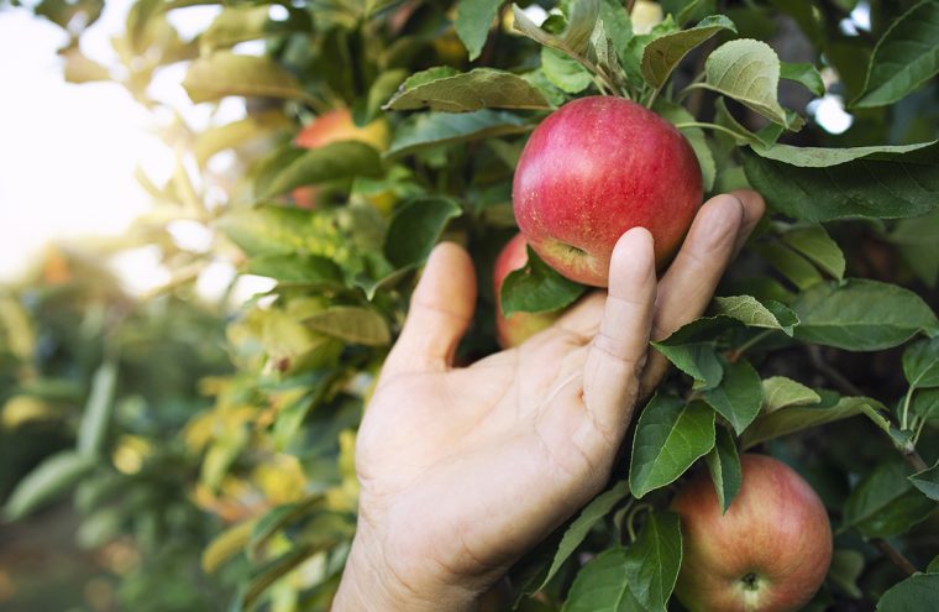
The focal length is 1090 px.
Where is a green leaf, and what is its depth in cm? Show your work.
Location: (470, 93)
Edge pixels: (388, 100), (539, 90)
Apparent span = sqrt((539 - 388)^2 + (100 - 90)^2) = 151 px
Physical span ≈ 6.1 cm
Depth = focal length * physical span / apparent span = 1090 * 6.1 / 151 = 44.0 cm
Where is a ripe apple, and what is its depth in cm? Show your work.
Location: (603, 184)
Edge pixels: (519, 224), (690, 145)
Apparent span = sqrt((690 - 519)^2 + (224 - 145)^2) = 188 px
Physical span ≈ 7.2 cm
Depth = focal length * physical span / apparent span = 1090 * 7.2 / 188 = 41.7 cm
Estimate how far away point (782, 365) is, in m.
0.60
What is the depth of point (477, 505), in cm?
44.6
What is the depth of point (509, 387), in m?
0.51
